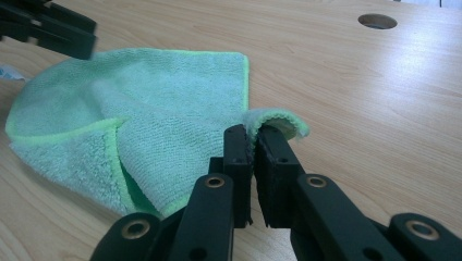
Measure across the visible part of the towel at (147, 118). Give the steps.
True size ≈ 21.3 cm
Edges: (47, 178), (248, 60)
Size in the image = sqrt((248 - 47)^2 + (178 - 60)^2) = 233 px
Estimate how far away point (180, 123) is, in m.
0.17
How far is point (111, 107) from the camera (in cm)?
20.2
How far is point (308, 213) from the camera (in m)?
0.06
